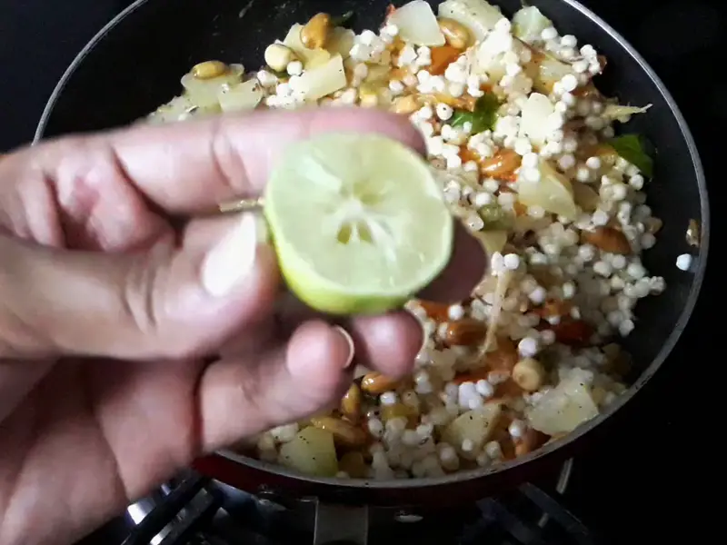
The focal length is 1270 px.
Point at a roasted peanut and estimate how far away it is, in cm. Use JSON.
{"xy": [341, 431], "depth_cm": 33.7}
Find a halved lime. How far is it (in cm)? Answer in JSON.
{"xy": [357, 222], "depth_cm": 24.8}
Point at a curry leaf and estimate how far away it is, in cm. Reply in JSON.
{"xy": [479, 114], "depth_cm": 38.9}
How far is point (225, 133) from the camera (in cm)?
28.2
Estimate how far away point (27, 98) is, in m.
0.408
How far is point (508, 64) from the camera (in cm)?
38.5
